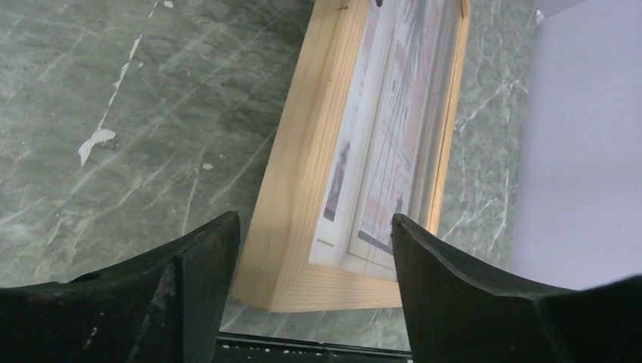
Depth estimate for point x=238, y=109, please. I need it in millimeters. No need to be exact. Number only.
307
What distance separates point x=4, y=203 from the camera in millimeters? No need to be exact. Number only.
215
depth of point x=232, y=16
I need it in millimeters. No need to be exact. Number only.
310
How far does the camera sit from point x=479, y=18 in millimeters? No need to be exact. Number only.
549
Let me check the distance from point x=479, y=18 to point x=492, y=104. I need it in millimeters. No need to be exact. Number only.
147
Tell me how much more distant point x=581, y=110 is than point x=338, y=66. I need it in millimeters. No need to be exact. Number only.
432
